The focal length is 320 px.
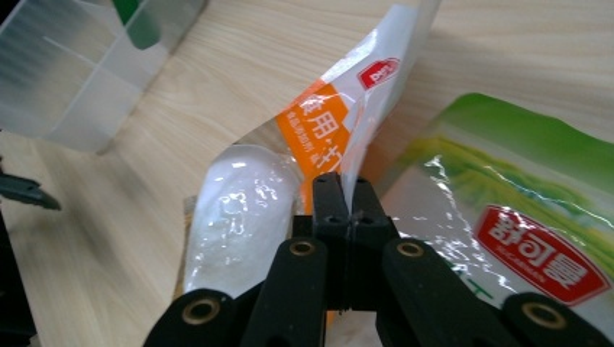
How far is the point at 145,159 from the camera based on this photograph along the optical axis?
0.288 metres

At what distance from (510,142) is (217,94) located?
223 millimetres

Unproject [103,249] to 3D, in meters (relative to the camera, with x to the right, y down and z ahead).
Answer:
(-0.173, 0.065, 0.267)

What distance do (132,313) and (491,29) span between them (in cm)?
29.8

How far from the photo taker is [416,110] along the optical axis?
0.595ft

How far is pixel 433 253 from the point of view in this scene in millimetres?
68

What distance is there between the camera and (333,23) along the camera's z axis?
0.241 m

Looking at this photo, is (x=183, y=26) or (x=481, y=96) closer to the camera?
(x=481, y=96)

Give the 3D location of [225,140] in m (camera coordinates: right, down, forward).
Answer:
(-0.064, -0.025, 0.247)

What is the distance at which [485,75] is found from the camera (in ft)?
0.557

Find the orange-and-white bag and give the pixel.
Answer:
[326, 123]

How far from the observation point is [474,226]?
122 mm

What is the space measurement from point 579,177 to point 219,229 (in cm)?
15.6

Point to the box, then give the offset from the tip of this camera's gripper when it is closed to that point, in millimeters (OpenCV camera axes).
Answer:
[80, 65], offset (-285, -138, 268)

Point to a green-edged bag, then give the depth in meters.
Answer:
(522, 217), 0.116 meters

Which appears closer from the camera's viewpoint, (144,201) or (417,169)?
(417,169)

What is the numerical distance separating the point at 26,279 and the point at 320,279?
0.374 meters

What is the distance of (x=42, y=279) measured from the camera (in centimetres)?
29.0

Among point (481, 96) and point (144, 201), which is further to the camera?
point (144, 201)

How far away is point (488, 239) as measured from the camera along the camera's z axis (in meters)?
0.119
